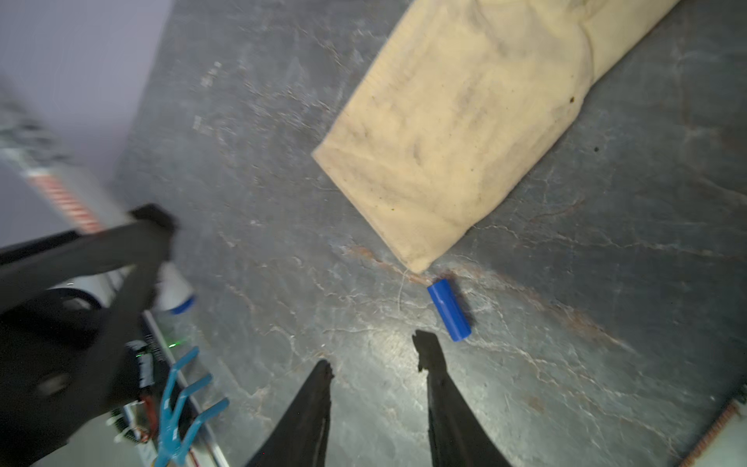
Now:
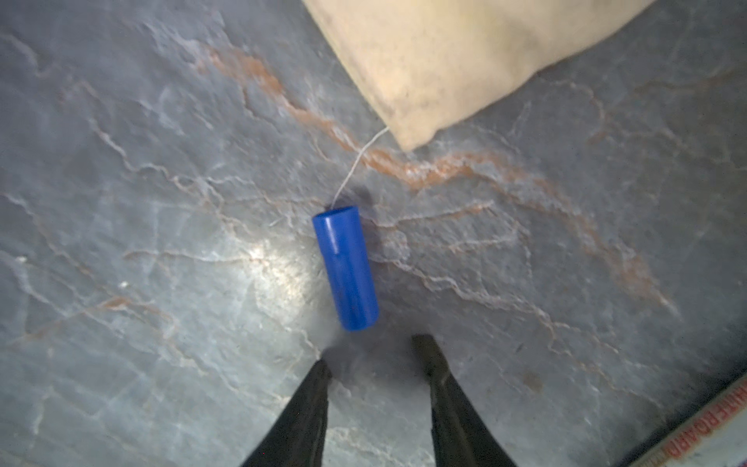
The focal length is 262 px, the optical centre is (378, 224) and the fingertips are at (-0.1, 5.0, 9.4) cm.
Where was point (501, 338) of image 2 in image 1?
[502, 371]
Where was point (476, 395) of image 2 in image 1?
[498, 414]
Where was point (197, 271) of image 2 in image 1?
[348, 337]
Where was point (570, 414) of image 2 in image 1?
[577, 435]
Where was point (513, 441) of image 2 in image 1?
[538, 457]
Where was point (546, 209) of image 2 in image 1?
[503, 289]
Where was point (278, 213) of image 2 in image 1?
[376, 306]
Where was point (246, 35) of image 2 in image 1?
[359, 240]
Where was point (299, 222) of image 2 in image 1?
[385, 310]
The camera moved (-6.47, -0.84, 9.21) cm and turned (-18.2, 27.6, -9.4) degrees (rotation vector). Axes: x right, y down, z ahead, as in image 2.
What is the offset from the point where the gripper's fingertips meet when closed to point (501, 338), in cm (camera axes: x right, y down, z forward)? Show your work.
Same point in image 1: (502, 371)
Lens distortion: small
Without the rotation = (502, 371) rotated by (18.2, -27.6, 9.4) degrees = (347, 273)
Disparity in x = 347 - 501 = -154 px
Pixels from centre = 347 - 378 = -31 px
Depth = (focal length × move right - pixels from centre × move ahead) / disparity = (262 × (-6.47) - (-31) × 9.21) / (-154) = (-1695.14 - (-285.51)) / (-154) = -1409.63 / (-154) = 9.2 cm
Right of the camera ≈ 4.3 cm
Down from the camera ≈ 3.7 cm
From the fingertips = (right, down, depth) - fingertips = (4.3, 3.7, 9.2) - (-0.1, 5.0, 9.4) = (4.4, -1.3, -0.2) cm
Between the fingers? maybe
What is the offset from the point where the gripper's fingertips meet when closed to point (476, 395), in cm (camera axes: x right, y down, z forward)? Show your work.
Same point in image 1: (498, 414)
Lens distortion: small
Without the rotation = (498, 414) rotated by (18.2, -27.6, 9.4) degrees = (337, 304)
Disparity in x = 337 - 476 = -139 px
Pixels from centre = 337 - 378 = -41 px
Depth = (focal length × move right - pixels from centre × move ahead) / disparity = (262 × (-6.47) - (-41) × 9.21) / (-139) = (-1695.14 - (-377.61)) / (-139) = -1317.53 / (-139) = 9.5 cm
Right of the camera ≈ 3.6 cm
Down from the camera ≈ 5.8 cm
From the fingertips = (right, down, depth) - fingertips = (3.6, 5.8, 9.5) - (-0.1, 5.0, 9.4) = (3.7, 0.8, 0.1) cm
Between the fingers? maybe
